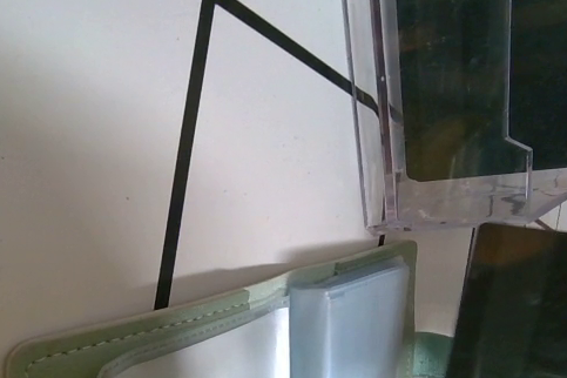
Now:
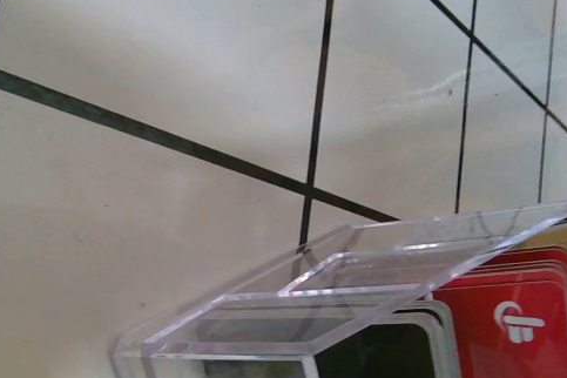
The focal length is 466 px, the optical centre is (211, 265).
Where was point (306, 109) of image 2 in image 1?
out of view
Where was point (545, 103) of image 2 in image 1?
out of view
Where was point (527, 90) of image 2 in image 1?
out of view
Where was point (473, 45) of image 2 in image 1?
out of view
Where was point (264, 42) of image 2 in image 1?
out of view
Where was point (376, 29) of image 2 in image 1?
out of view
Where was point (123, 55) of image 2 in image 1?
out of view
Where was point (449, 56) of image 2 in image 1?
out of view
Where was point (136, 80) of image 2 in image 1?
out of view
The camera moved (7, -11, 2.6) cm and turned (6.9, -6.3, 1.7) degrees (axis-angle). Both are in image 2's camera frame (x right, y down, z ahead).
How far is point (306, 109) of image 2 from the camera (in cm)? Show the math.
Match in image 1: out of view, so can't triangulate
Depth by eye ≈ 15.0 cm
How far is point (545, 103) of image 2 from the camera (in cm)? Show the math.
Match in image 1: out of view, so can't triangulate
Depth by eye ≈ 27.5 cm
